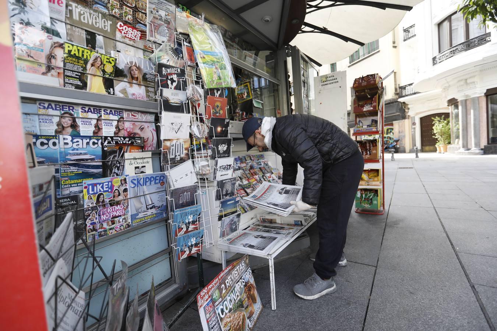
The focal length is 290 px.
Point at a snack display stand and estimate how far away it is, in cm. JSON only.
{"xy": [370, 141], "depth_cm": 348.6}
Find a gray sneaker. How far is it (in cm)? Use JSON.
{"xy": [314, 288], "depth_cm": 188.3}
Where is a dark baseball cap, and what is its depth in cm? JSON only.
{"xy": [250, 129], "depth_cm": 190.1}
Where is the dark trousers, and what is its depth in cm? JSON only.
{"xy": [335, 211], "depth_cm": 189.1}
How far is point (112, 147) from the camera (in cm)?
156.3
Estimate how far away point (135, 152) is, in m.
1.65
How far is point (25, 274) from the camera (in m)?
0.76
